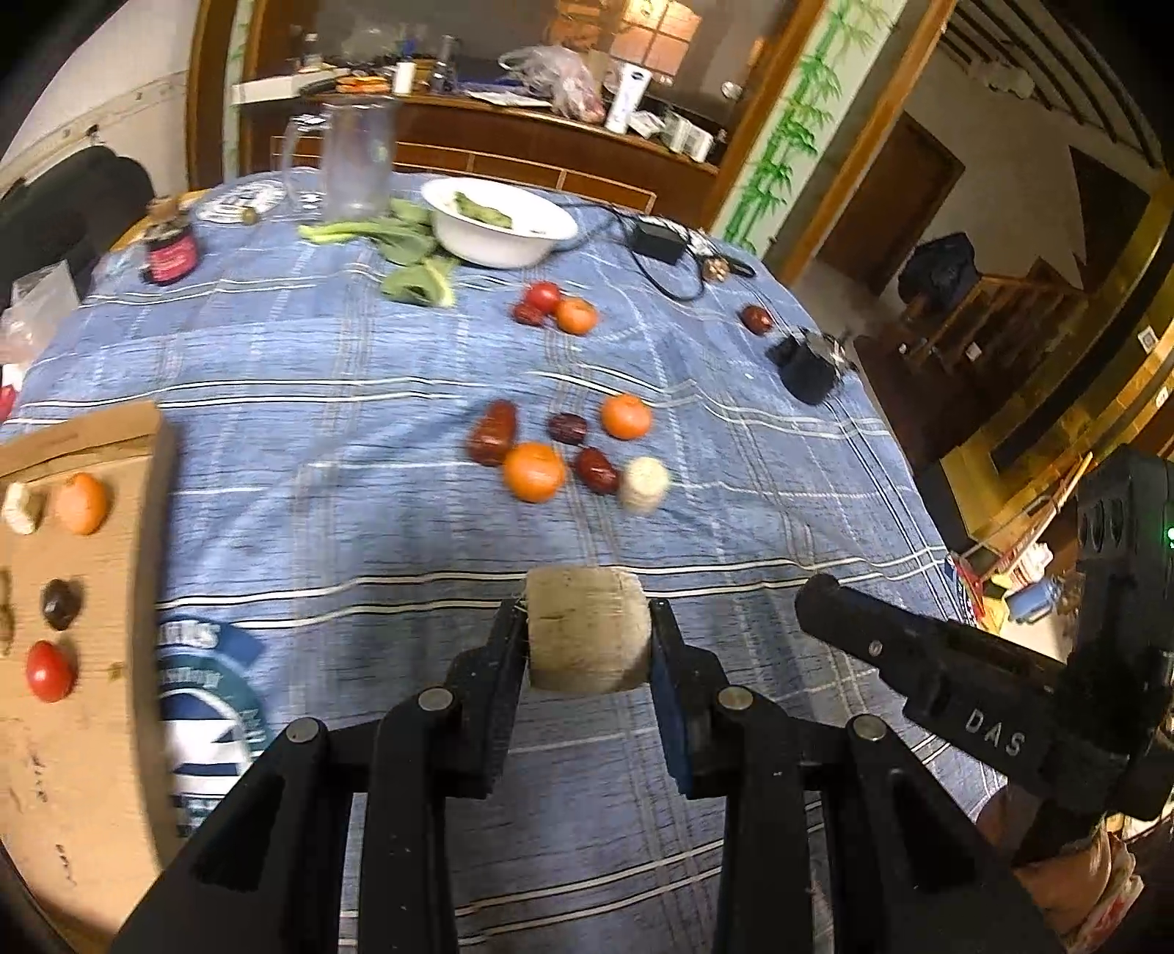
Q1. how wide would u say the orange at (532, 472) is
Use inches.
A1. Approximately 1.3 inches.

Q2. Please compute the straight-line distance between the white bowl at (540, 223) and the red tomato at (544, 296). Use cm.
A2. Approximately 12.4 centimeters.

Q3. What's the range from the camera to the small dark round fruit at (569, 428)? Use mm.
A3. Approximately 277 millimeters.

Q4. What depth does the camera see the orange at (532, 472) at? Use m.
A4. Approximately 0.237 meters.

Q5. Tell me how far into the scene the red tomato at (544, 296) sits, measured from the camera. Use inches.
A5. Approximately 13.6 inches.

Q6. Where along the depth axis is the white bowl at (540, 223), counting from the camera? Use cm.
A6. Approximately 39.8 centimeters.

